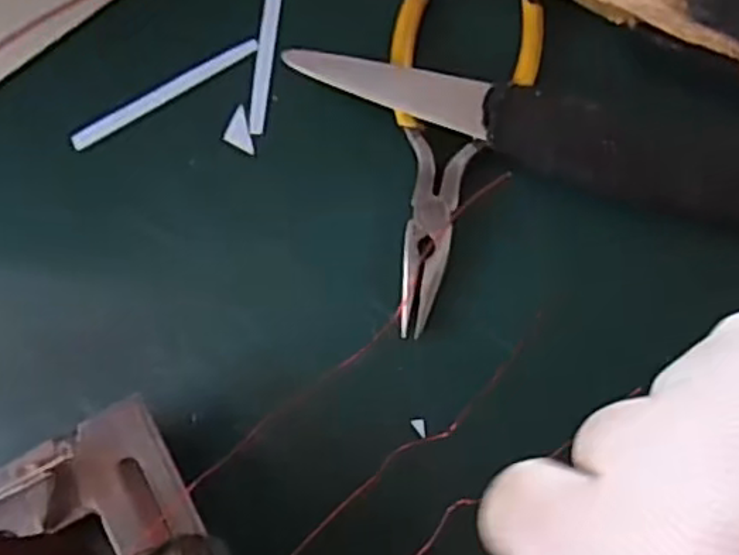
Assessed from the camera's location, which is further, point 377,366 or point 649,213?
point 377,366

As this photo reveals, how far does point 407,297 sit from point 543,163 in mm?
66

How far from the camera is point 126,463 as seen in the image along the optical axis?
28.0 centimetres

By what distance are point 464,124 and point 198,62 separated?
0.11 meters

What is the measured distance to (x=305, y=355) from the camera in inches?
11.63

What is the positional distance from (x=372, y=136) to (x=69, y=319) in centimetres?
13.7

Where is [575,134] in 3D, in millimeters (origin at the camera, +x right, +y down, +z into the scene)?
(68, -46, 259)

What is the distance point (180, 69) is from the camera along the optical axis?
0.33 m

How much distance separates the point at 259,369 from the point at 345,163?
81 millimetres

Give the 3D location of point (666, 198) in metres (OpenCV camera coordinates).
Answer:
(0.096, -0.026, 0.249)

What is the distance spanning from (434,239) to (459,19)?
79mm

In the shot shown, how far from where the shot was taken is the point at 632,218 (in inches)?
9.93

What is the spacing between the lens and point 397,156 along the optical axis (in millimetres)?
290

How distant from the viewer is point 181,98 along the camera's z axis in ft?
1.08

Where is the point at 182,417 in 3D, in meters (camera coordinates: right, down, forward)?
(-0.067, 0.053, 0.306)

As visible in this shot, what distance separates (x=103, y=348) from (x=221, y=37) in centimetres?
12.5

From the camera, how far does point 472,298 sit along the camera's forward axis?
276 millimetres

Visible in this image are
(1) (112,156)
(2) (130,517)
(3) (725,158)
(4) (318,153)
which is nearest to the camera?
(3) (725,158)

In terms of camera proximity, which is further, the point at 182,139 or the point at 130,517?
the point at 182,139

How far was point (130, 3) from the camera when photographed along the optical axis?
0.34m

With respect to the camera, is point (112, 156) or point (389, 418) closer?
point (389, 418)

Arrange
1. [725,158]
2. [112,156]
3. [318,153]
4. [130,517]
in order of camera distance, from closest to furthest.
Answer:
[725,158], [130,517], [318,153], [112,156]

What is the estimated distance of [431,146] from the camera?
0.934 ft
